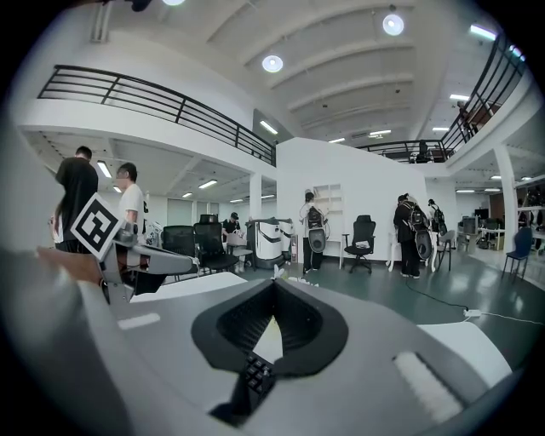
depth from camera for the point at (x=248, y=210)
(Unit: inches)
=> 267.1 inches
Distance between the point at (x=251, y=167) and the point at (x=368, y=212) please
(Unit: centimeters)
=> 294.5 centimeters
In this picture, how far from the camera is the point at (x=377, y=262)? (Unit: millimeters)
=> 2285 millimeters
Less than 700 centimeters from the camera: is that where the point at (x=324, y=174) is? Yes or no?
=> yes
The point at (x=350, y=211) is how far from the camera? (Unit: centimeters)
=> 265.7 centimeters
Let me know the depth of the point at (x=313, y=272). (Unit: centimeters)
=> 228.1 centimeters
